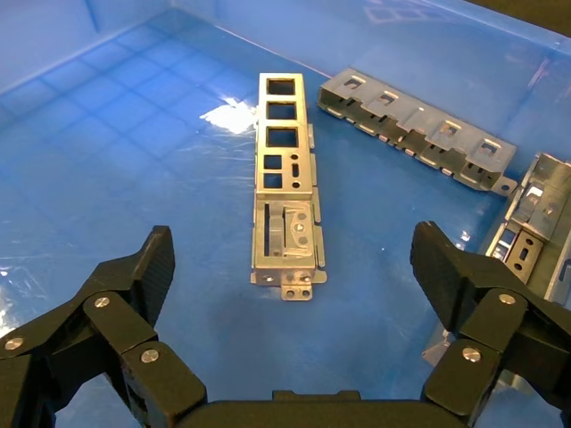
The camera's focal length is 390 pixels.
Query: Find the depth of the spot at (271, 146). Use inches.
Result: 7.9
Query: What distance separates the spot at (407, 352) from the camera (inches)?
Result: 6.6
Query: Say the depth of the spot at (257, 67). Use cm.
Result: 27.4
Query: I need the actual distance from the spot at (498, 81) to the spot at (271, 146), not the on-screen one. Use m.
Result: 0.124
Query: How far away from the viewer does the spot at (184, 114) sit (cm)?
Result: 24.1
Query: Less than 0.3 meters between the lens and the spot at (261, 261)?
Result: Yes
